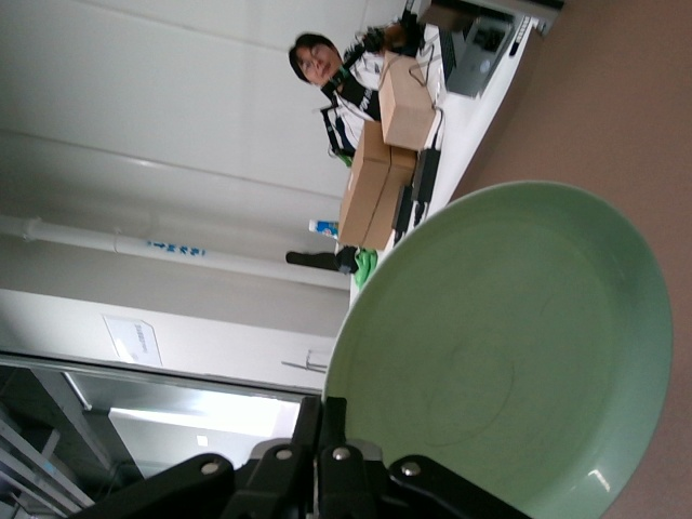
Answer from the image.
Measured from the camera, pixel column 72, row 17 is 6.9 ft away.
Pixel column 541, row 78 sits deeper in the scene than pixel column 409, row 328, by 1.0 ft.
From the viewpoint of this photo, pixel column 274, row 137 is 8.2 ft away.
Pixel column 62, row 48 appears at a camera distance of 7.2 ft.
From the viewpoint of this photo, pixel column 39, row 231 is 9.4 ft away.
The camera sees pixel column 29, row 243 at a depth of 9.6 ft.
